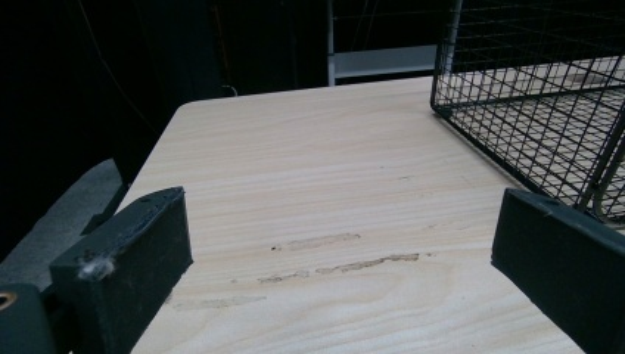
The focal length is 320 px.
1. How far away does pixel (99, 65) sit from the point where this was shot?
It's about 122.9 cm away.
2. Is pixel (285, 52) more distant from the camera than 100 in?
no
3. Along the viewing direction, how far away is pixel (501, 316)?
15.7 cm, roughly.
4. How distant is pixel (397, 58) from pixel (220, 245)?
It's about 158.5 cm.
